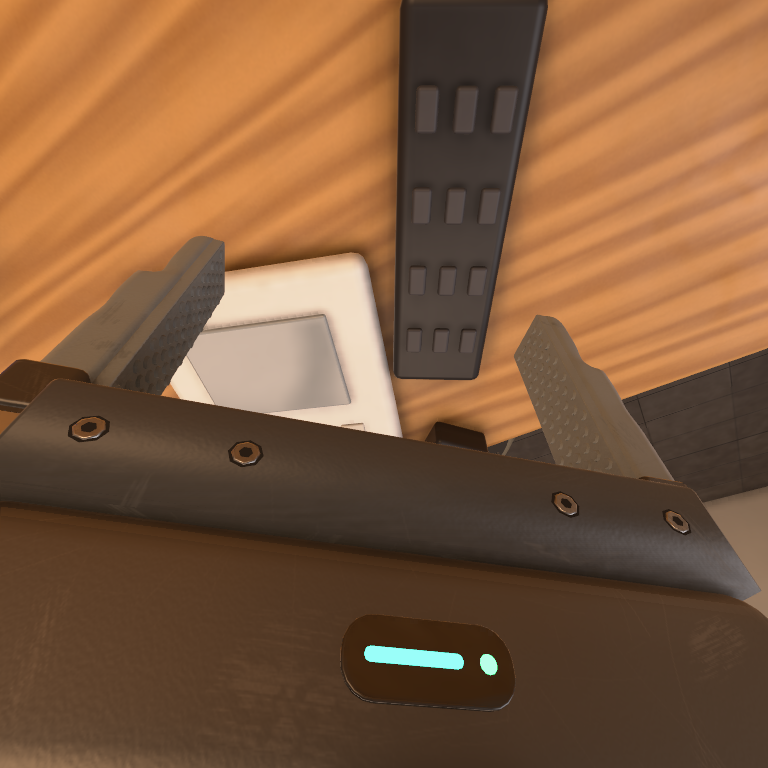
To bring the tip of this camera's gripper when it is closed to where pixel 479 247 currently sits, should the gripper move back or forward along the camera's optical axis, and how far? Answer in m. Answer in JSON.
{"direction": "forward", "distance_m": 0.076}

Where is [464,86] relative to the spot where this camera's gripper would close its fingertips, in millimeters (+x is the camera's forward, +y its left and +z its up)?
(28, -35, 99)

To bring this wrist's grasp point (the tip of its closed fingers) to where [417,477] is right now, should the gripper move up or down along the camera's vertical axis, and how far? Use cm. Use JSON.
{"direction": "down", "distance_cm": 4.3}

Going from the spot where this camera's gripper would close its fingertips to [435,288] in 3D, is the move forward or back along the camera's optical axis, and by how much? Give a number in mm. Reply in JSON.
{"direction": "forward", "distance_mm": 93}

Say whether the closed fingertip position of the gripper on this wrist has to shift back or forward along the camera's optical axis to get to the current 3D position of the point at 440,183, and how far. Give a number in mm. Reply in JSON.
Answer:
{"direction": "forward", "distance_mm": 56}

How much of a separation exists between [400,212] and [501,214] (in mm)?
52

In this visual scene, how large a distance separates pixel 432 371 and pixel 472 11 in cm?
18.2

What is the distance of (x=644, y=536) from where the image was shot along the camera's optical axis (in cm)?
6.6

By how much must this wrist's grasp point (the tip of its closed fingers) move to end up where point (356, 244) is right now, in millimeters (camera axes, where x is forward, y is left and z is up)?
(96, 16, 53)

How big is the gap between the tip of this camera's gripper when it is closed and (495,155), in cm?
10.7

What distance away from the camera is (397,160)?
204mm

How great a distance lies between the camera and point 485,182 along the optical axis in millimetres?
205

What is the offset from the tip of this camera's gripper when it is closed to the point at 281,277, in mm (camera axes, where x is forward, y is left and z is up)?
(92, 59, 33)

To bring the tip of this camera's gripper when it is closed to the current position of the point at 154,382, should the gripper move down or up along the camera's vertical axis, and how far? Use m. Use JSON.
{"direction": "down", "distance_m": 0.029}

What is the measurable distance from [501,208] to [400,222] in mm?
52

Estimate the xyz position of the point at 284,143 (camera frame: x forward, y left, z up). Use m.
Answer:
(0.213, 0.051, 0.123)

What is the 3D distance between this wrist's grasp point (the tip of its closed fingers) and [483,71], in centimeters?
11.6

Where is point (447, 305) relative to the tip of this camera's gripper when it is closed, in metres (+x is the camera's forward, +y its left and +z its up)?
(0.100, -0.039, 0.018)

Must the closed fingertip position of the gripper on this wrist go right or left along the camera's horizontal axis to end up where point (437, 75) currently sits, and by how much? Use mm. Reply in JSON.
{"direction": "right", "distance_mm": 23}

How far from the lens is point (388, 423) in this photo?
0.317 metres
